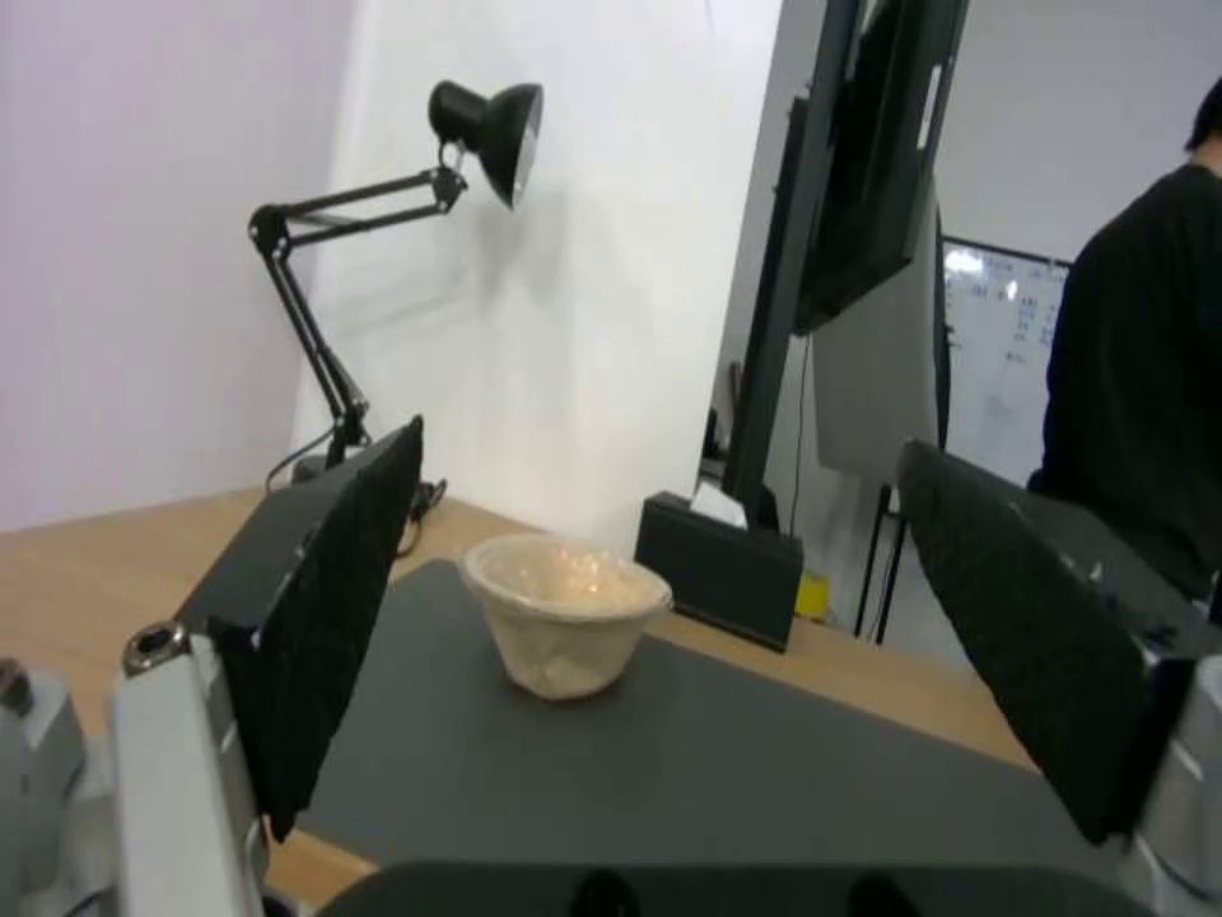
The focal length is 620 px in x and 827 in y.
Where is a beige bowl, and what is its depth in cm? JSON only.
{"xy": [558, 641], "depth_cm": 45.4}
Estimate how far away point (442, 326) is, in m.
1.004
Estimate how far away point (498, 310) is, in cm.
98.6
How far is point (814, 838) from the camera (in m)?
0.417
